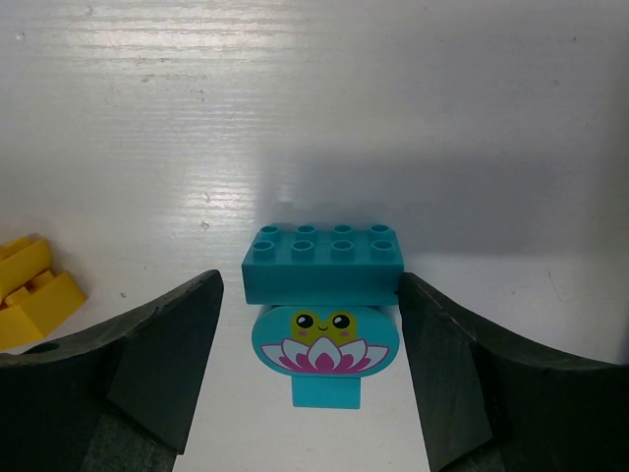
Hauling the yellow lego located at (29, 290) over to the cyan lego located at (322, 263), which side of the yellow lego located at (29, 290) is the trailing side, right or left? left
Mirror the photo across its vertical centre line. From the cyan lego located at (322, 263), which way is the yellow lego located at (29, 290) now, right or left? right
